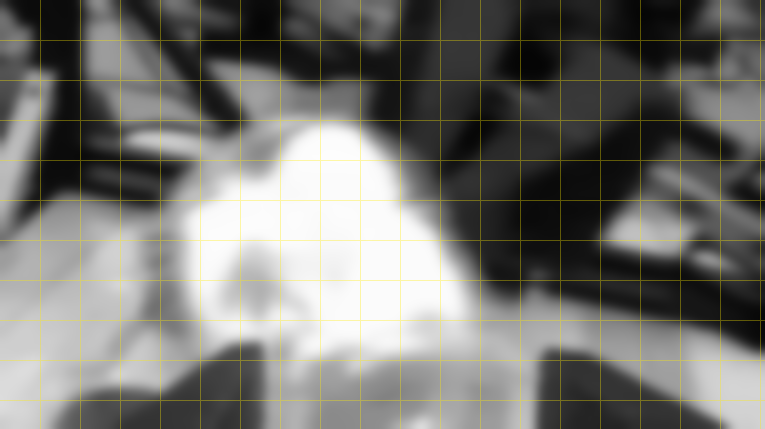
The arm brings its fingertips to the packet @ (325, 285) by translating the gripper 1.1 cm to the left, 0.5 cm up and 1.8 cm forward.
